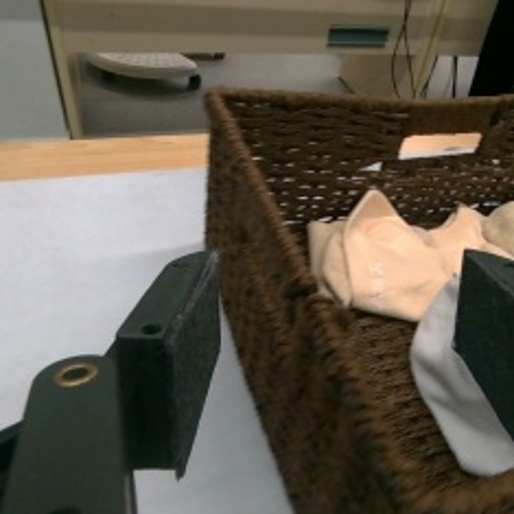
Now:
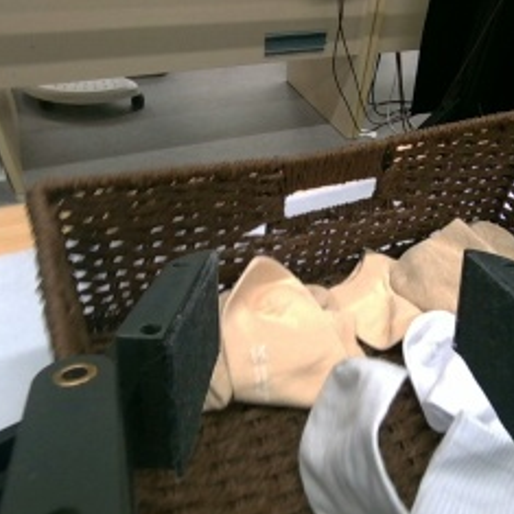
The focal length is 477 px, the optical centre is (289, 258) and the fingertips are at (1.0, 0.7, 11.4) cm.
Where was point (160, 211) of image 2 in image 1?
[300, 132]
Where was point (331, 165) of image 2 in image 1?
[449, 113]
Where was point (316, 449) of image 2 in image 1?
[432, 347]
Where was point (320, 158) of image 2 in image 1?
[442, 105]
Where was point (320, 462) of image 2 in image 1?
[437, 357]
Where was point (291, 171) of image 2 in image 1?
[415, 114]
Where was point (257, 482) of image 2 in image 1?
[373, 373]
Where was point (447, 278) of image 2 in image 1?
out of view
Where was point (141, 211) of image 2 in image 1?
[285, 130]
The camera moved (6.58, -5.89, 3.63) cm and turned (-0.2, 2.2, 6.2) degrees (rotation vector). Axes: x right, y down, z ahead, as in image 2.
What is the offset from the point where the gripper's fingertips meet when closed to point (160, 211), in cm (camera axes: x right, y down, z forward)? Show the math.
Match in image 1: (300, 132)
Lens distortion: small
Without the rotation = (300, 132) rotated by (0.2, -2.2, -6.2) degrees = (268, 131)
Shift in x = 268 − 160 = 108 px
Pixels from centre = 268 − 289 = -21 px
Depth = (focal length × move right − pixels from centre × move ahead) ÷ shift = (477 × 6.58 − (-21) × 3.63) ÷ 108 = (3138.66 − (-76.23)) ÷ 108 = 3214.89 ÷ 108 = 29.8 cm
Right of the camera = (x − centre x) × depth ÷ focal length = (160 − 289) × 29.8 ÷ 477 = -8.1 cm
Down from the camera = (y − centre y) × depth ÷ focal length = (211 − 258) × 29.8 ÷ 477 = -2.9 cm
Offset = (right, down, depth) − fingertips = (-8.1, -2.9, 29.8) − (1.0, 0.7, 11.4) = (-9.1, -3.6, 18.4) cm
Would closing now pinch that exact spot? no
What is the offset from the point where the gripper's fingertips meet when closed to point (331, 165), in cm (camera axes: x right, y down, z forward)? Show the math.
Match in image 1: (449, 113)
Lens distortion: small
Without the rotation = (449, 113) rotated by (0.2, -2.2, -6.2) degrees = (413, 98)
Shift in x = 413 − 331 = 82 px
Pixels from centre = 413 − 289 = 124 px
Depth = (focal length × move right − pixels from centre × move ahead) ÷ shift = (477 × 6.58 − 124 × 3.63) ÷ 82 = (3138.66 − 450.12) ÷ 82 = 2688.54 ÷ 82 = 32.8 cm
Right of the camera = (x − centre x) × depth ÷ focal length = (331 − 289) × 32.8 ÷ 477 = 2.9 cm
Down from the camera = (y − centre y) × depth ÷ focal length = (165 − 258) × 32.8 ÷ 477 = -6.4 cm
Offset = (right, down, depth) − fingertips = (2.9, -6.4, 32.8) − (1.0, 0.7, 11.4) = (1.9, -7.1, 21.4) cm
Would closing now pinch that exact spot? no
